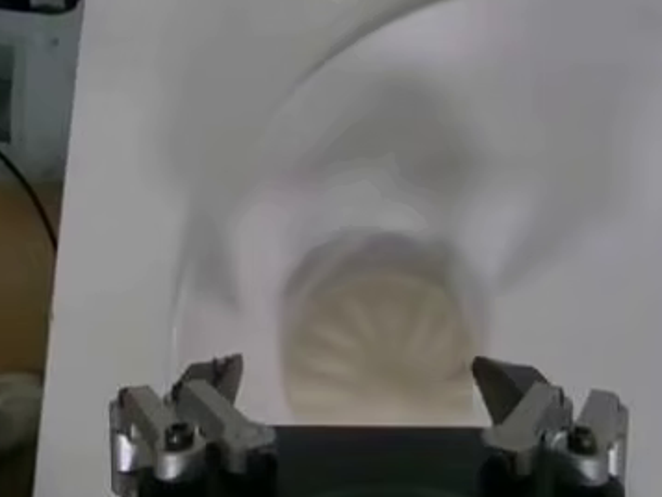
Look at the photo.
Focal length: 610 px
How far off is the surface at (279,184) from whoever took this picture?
24.2 centimeters from the camera.
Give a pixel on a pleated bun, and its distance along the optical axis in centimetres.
(384,327), 25.6 centimeters
